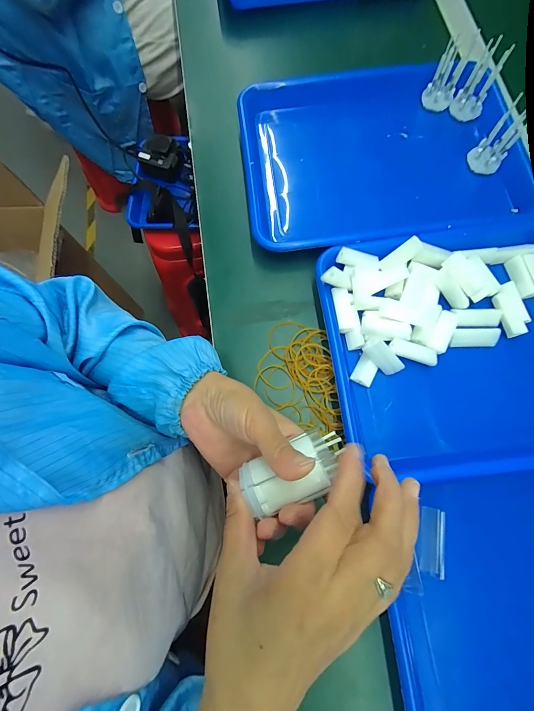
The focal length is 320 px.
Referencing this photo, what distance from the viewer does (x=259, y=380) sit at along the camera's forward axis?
33.5 centimetres

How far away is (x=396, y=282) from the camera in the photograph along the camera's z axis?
0.334 m

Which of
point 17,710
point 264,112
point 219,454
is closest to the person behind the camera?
point 17,710

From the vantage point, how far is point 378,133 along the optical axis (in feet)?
1.363

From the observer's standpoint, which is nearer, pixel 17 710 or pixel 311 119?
pixel 17 710

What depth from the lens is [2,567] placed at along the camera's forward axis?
0.157 m

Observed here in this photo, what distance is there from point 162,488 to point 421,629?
0.255m

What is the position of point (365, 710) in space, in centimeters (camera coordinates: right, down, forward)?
(8.1, 29.2, 25.9)

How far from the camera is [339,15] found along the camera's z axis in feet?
1.588

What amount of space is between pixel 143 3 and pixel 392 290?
893mm

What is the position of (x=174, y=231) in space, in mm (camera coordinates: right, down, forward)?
(-200, -267, 682)

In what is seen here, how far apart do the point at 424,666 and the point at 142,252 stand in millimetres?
1592

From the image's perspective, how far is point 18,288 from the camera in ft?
0.885

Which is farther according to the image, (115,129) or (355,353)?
(115,129)

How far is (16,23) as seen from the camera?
2.192ft

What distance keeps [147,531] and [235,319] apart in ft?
0.708

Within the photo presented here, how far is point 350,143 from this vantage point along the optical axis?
0.419 meters

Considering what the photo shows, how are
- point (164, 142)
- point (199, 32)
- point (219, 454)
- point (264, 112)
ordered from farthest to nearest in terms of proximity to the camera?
point (164, 142) → point (199, 32) → point (264, 112) → point (219, 454)

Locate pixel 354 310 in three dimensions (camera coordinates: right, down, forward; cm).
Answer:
(9.2, -4.8, 33.4)

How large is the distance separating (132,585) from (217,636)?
0.077 metres

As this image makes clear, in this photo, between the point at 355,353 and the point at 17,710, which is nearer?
the point at 17,710

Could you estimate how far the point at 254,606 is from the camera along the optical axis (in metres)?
0.164

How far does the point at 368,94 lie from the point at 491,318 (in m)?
0.332
